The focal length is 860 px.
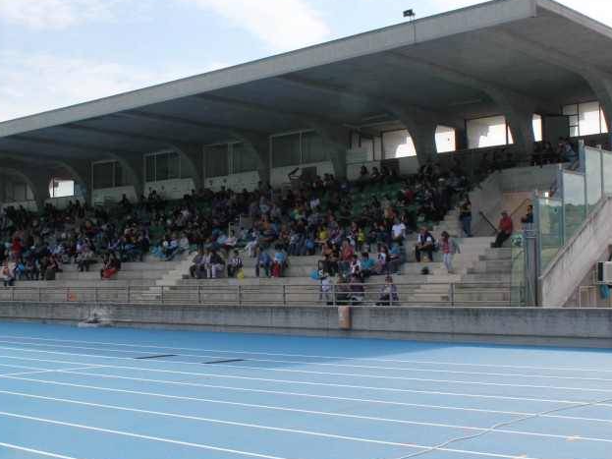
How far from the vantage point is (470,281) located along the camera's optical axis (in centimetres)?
2170

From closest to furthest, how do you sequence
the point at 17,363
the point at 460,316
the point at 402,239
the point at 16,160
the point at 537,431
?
1. the point at 537,431
2. the point at 17,363
3. the point at 460,316
4. the point at 402,239
5. the point at 16,160

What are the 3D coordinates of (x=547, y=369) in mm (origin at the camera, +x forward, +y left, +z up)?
(13627, -3716, -2155)

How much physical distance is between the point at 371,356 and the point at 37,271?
2151 centimetres

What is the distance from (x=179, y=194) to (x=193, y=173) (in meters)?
1.98

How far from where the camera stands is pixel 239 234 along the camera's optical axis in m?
30.2

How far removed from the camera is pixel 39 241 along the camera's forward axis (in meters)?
37.3

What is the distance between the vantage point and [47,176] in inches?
1776

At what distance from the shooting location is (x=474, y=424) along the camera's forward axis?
8.96 meters

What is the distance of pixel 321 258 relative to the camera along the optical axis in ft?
80.1

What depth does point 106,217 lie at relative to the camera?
37.5m

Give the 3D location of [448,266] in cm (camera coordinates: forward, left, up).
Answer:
(2212, -359, -95)

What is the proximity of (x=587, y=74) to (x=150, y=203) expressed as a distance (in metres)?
19.6

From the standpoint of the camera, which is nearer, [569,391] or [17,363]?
[569,391]

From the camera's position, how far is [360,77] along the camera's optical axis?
25884 mm

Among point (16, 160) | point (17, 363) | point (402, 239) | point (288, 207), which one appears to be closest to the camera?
point (17, 363)

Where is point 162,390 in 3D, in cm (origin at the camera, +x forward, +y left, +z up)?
(1162, 196, -221)

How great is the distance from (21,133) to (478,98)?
17082 millimetres

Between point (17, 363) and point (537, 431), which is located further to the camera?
point (17, 363)

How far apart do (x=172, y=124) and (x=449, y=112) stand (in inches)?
407

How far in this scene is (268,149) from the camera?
36843mm

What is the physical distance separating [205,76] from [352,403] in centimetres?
1756

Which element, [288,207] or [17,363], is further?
[288,207]
